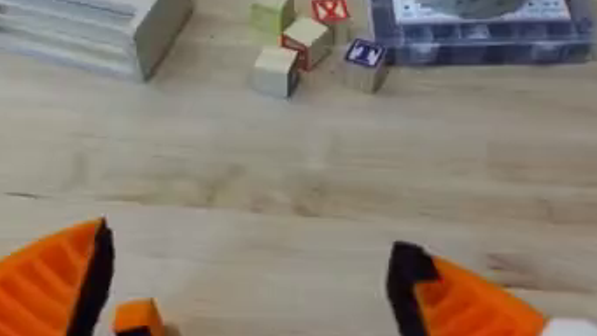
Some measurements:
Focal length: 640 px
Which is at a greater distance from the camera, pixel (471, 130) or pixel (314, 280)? Pixel (471, 130) is farther.
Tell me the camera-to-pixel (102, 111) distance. Maybe 54.5 cm.
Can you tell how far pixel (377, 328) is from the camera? Approximately 43.1 cm.
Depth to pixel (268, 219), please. I'd estimate 48.1 cm.
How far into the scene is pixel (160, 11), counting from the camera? Somewhere near 56.3 cm.
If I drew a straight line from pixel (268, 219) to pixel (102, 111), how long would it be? The distance is about 18.3 cm.
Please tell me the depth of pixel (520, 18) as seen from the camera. That's 56.8 cm.
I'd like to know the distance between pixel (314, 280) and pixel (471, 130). 19.0 cm
